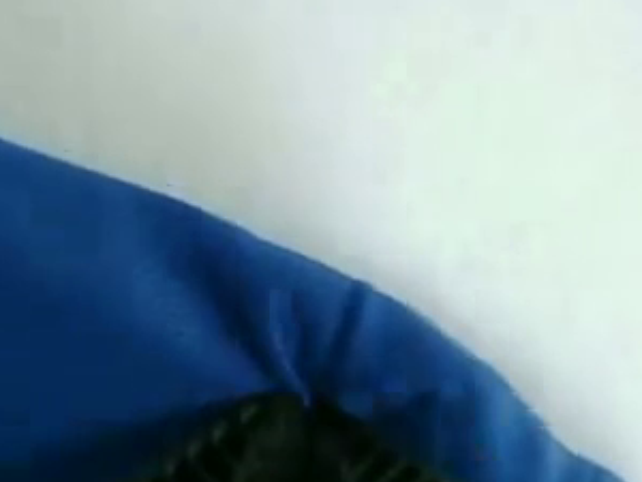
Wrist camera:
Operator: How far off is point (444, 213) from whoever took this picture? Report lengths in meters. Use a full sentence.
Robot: In this image, the depth of point (444, 213) is roughly 0.128 m.
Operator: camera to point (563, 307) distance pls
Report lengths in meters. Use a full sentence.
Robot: The distance between the lens and point (563, 307) is 0.130 m.
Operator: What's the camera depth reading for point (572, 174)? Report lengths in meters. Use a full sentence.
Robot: From the viewpoint of this photo, point (572, 174) is 0.130 m away.
